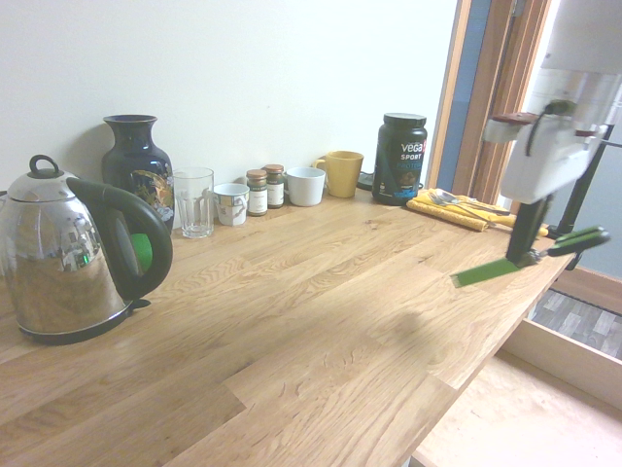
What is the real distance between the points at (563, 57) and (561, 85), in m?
0.026
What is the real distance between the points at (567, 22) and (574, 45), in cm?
2.4
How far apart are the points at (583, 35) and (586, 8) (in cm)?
2.3
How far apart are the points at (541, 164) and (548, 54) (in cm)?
13.0
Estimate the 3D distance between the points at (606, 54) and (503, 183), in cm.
14.6
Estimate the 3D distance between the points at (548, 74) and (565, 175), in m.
0.118
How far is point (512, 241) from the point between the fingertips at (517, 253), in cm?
2.4
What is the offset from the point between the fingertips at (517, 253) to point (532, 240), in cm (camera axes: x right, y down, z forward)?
1.1, -1.7, -1.5
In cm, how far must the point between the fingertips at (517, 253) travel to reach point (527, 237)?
3.6
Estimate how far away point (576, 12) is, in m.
0.362
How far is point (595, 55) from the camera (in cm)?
36.2
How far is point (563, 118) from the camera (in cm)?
38.9
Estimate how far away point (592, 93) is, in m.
0.371
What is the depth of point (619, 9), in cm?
34.1
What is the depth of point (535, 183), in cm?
37.3
